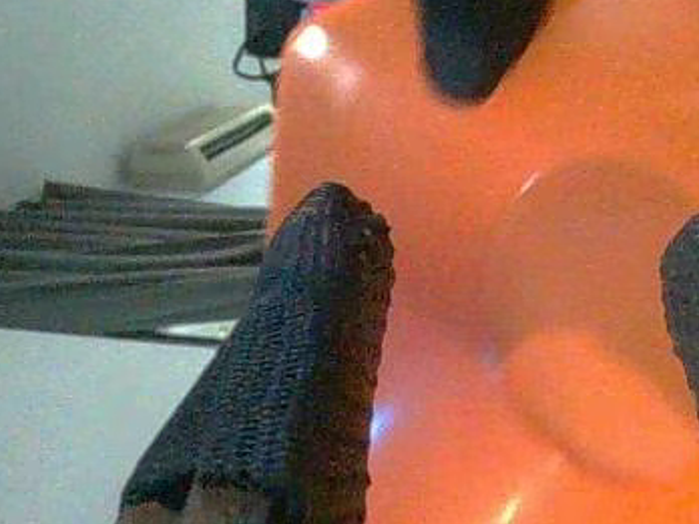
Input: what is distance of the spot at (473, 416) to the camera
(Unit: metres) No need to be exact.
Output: The camera is 0.29 m from the spot at (473, 416).
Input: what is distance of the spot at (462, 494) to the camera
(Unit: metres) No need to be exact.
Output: The camera is 0.28 m from the spot at (462, 494).
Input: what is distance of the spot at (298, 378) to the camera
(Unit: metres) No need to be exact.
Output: The camera is 0.07 m from the spot at (298, 378).
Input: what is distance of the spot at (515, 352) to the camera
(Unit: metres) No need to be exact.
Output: The camera is 0.27 m from the spot at (515, 352).
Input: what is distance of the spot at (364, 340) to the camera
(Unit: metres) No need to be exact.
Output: The camera is 0.08 m from the spot at (364, 340).
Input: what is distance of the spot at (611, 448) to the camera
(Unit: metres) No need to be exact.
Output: The camera is 0.25 m from the spot at (611, 448).
